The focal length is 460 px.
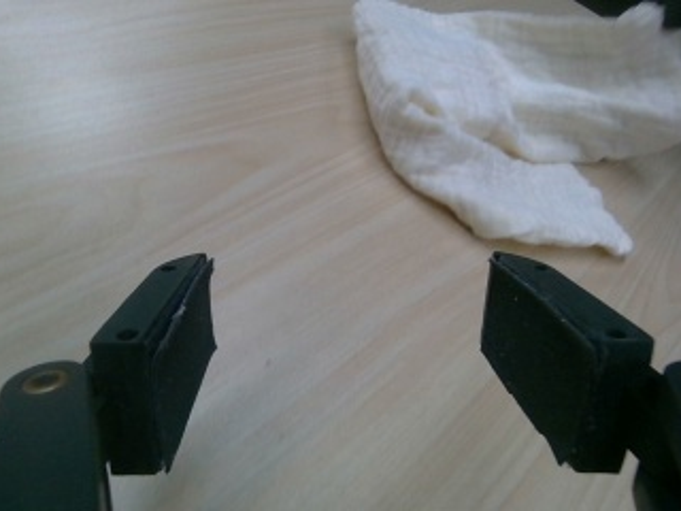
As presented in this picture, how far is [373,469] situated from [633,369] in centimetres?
10.0

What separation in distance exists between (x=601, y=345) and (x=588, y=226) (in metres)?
0.222

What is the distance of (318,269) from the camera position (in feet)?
0.621

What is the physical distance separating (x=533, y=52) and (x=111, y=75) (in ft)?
0.847

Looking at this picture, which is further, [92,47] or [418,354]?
[92,47]

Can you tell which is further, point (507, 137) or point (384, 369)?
point (507, 137)

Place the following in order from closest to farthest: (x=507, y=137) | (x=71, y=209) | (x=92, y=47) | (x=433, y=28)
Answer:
(x=71, y=209) → (x=92, y=47) → (x=507, y=137) → (x=433, y=28)

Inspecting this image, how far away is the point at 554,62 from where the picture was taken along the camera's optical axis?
306 mm

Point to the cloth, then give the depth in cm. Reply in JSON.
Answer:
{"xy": [516, 96], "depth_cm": 29.6}

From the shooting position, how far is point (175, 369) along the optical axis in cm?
7.6

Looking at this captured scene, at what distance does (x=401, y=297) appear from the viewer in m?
0.195

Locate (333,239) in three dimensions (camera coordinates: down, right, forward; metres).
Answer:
(-0.007, -0.004, 0.202)

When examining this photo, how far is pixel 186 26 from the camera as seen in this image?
267 mm

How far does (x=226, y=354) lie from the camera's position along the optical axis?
15.5cm

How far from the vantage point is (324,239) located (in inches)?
7.89

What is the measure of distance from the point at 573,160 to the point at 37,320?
30.6 cm

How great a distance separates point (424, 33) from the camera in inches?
11.86

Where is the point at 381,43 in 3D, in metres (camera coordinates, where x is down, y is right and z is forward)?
(-0.125, 0.024, 0.275)
